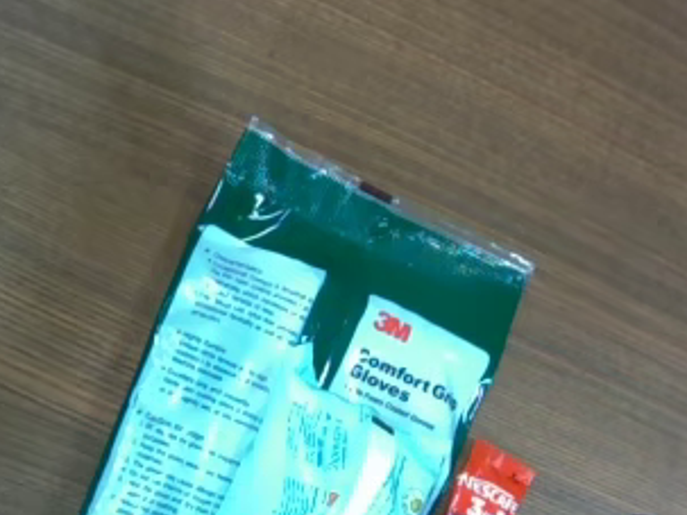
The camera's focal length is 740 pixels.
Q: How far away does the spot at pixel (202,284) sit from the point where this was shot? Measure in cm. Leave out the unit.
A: 28.1
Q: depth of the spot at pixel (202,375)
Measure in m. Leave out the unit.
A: 0.272
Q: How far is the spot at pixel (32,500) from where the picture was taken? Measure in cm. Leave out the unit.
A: 25.6
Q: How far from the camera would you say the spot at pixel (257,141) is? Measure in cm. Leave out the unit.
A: 29.7
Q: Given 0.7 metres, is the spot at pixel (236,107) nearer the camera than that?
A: Yep
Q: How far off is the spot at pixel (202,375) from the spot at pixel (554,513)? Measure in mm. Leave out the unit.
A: 169
